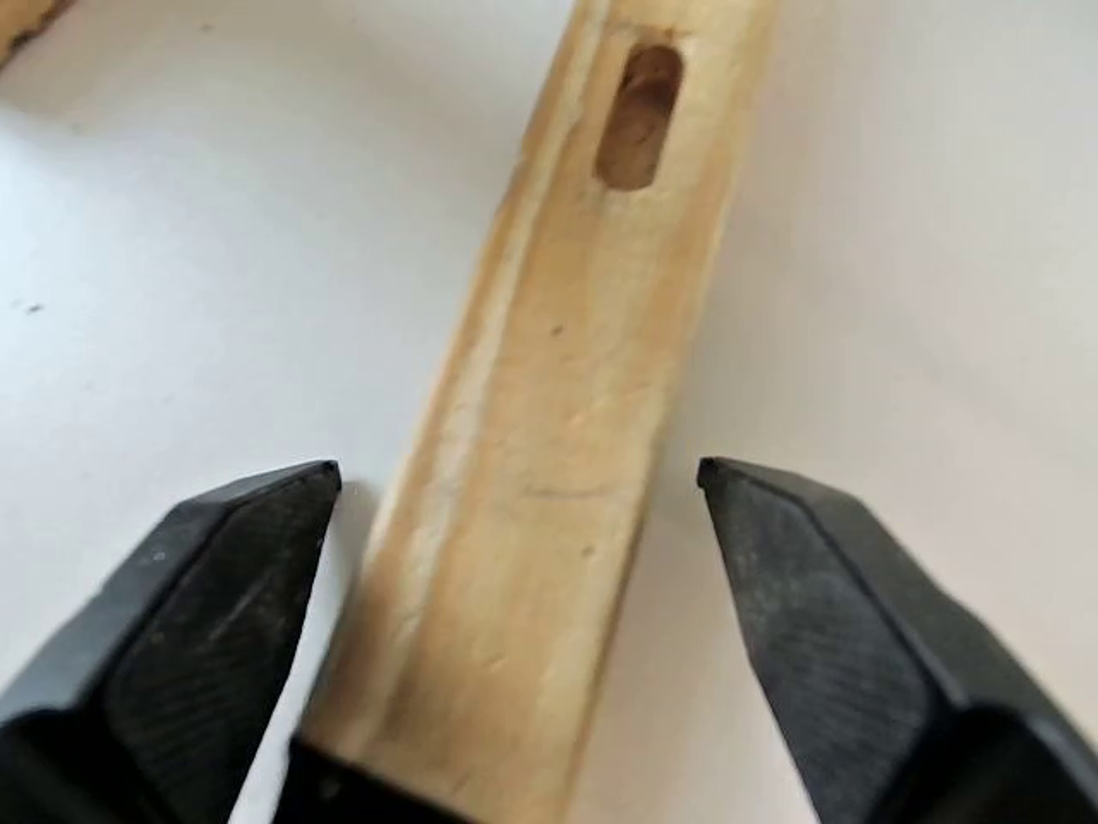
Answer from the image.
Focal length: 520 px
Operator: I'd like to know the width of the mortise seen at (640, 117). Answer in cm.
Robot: 1.1 cm
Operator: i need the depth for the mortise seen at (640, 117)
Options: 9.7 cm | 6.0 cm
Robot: 9.7 cm
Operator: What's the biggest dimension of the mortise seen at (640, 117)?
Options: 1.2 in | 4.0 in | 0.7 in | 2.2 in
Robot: 1.2 in
